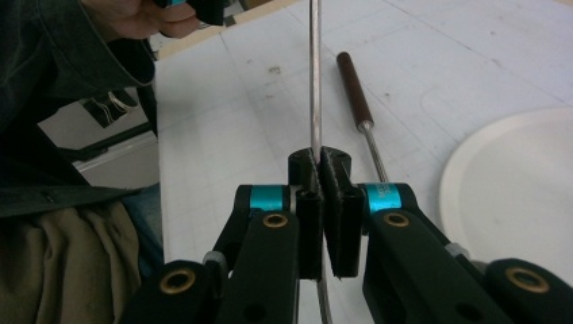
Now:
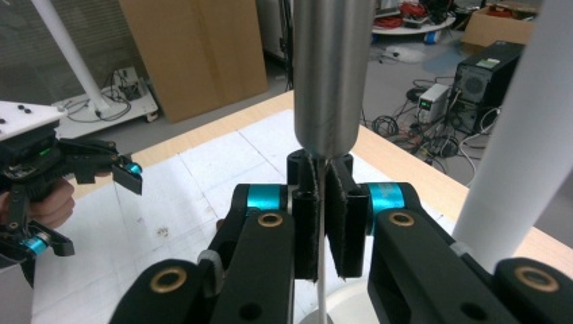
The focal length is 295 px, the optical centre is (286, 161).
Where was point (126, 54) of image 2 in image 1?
out of view
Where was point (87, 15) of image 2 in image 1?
out of view
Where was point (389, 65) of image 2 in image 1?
out of view
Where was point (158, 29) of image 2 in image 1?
out of view
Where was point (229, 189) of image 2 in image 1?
[347, 32]
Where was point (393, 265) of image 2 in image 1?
on the gripper
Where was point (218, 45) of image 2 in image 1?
out of view
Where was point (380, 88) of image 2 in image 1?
out of view
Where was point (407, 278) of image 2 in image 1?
on the gripper
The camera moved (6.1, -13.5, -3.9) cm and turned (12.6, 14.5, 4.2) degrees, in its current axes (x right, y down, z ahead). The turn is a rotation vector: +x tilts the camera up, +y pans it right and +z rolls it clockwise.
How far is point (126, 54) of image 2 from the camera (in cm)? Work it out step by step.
Match in image 1: out of view, so can't triangulate
Depth ≈ 229.6 cm
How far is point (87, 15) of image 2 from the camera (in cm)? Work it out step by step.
Match in image 1: out of view, so can't triangulate
Depth ≈ 205.1 cm
